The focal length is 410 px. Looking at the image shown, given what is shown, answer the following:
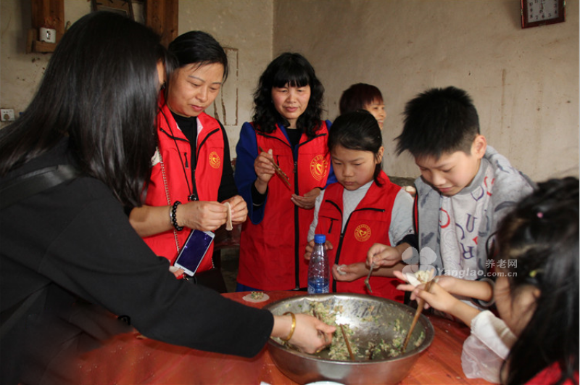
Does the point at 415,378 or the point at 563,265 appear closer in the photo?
the point at 563,265

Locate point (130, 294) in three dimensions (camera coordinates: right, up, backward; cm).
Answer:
(-38, -24, -96)

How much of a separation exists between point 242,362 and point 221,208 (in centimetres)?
69

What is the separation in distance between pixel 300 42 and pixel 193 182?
445 cm

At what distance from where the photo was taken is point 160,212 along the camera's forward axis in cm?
178

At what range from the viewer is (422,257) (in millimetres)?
1785

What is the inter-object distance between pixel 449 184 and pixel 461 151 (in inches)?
5.4

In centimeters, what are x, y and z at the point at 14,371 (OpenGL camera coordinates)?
(-71, -46, -105)

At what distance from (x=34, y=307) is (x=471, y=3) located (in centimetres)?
371

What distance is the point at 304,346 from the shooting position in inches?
48.1

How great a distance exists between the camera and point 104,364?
1.27m

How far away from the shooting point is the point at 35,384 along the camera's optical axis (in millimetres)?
1094

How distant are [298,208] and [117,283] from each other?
156 cm

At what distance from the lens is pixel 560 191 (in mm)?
986

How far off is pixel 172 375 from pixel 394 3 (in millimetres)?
4172

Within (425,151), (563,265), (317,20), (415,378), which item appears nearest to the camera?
(563,265)

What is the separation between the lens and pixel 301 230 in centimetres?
244

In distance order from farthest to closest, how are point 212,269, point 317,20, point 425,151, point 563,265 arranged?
point 317,20, point 212,269, point 425,151, point 563,265

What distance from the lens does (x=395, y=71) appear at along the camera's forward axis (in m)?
4.25

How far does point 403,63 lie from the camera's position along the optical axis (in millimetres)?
4156

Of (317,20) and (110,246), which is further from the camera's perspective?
(317,20)

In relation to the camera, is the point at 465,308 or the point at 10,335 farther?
the point at 465,308

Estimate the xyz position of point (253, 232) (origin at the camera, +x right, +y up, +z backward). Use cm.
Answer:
(-22, -24, -249)
